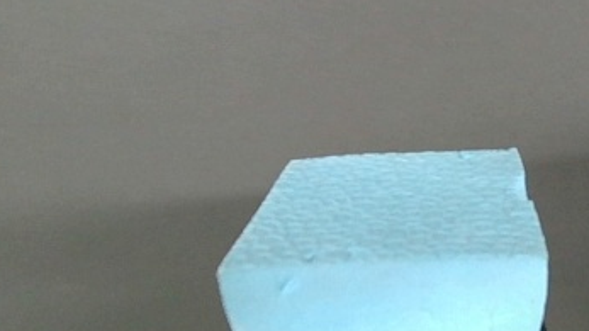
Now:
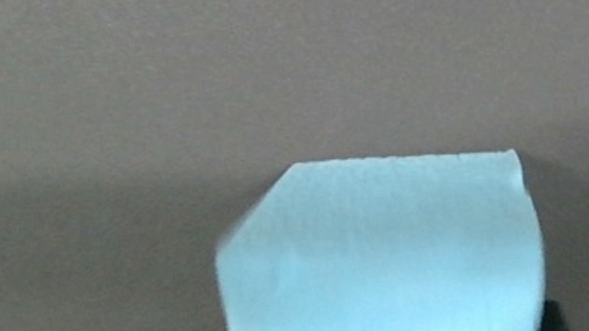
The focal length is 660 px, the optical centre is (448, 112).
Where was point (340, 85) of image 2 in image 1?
[428, 65]
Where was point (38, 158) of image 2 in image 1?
[256, 109]
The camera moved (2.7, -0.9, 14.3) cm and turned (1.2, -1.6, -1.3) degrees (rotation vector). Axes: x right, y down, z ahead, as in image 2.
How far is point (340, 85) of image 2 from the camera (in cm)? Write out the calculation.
Same point in image 1: (428, 65)
Lens distortion: small
Without the rotation = (428, 65) rotated by (-1.2, 1.6, 1.3) degrees = (447, 79)
Disparity in x = 447 - 340 = 107 px
Pixels from centre = 447 - 448 = -1 px
Depth = (focal length * move right - pixels from centre * move ahead) / disparity = (660 * 2.7 - (-1) * 14.3) / 107 = (1782 - (-14.3)) / 107 = 1796.3 / 107 = 16.8 cm
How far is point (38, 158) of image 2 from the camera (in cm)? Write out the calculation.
Same point in image 1: (256, 109)
Lens distortion: small
Without the rotation = (256, 109) rotated by (-1.2, 1.6, 1.3) degrees = (276, 119)
Disparity in x = 276 - 38 = 238 px
Pixels from centre = 276 - 448 = -172 px
Depth = (focal length * move right - pixels from centre * move ahead) / disparity = (660 * 2.7 - (-172) * 14.3) / 238 = (1782 - (-2459.6)) / 238 = 4241.6 / 238 = 17.8 cm
